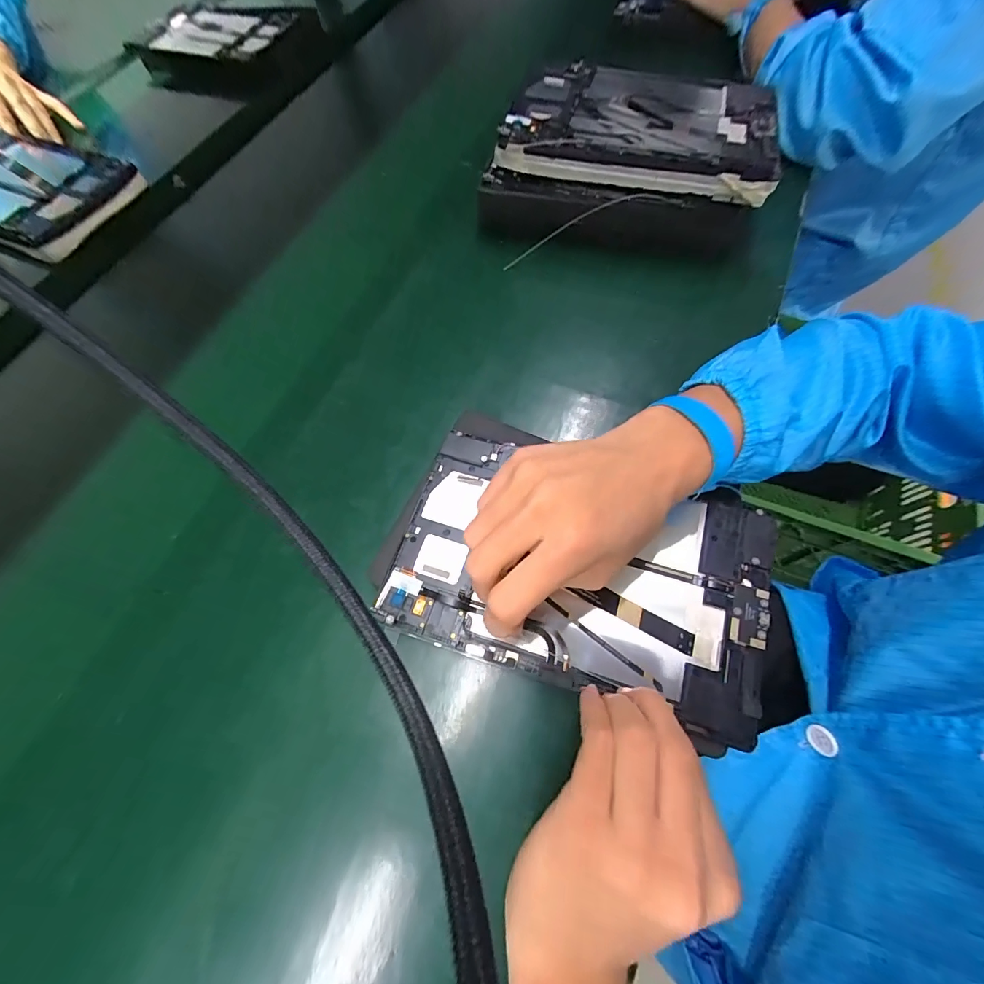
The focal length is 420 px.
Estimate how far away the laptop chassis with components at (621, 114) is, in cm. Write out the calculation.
Edge pixels: (501, 123), (781, 153)
Real size: about 26.9 cm
Size in the image = sqrt((781 - 501)^2 + (153 - 123)^2) = 282 px
Distance from the camera = focal length * real size / size in the image = 420 * 26.9 / 282 = 40.1 cm
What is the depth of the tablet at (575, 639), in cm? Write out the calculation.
Edge pixels: (377, 555), (763, 712)
Real size: about 27.9 cm
Size in the image = sqrt((763 - 377)^2 + (712 - 555)^2) = 417 px
Distance from the camera = focal length * real size / size in the image = 420 * 27.9 / 417 = 28.1 cm
